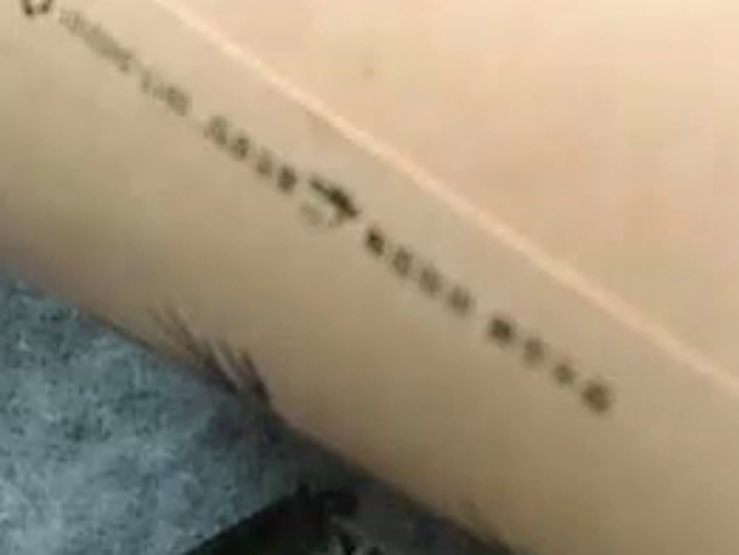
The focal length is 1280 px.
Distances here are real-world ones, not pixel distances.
**Question:** dist the point at (x=709, y=208) to the point at (x=43, y=21)?
**Answer:** 2.0 inches

**Question:** What's the as-the-crow-flies distance from the point at (x=479, y=35) to the point at (x=539, y=522)?
**Answer:** 1.2 inches

**Question:** Say the depth of the point at (x=709, y=208).
**Answer:** 2.6 inches

**Question:** For this image, determine the depth of the point at (x=43, y=21).
**Answer:** 3.6 inches

**Question:** Which is at a greater distance from the camera, the point at (x=706, y=148) or the point at (x=69, y=151)?
**Answer:** the point at (x=69, y=151)

**Question:** From the camera, how far is the point at (x=479, y=35)?
**Answer:** 2.9 inches

**Question:** What's the distance from my viewpoint to the point at (x=539, y=522)?
**Answer:** 3.1 inches

**Question:** Estimate the camera's range to the point at (x=675, y=52).
**Answer:** 2.6 inches

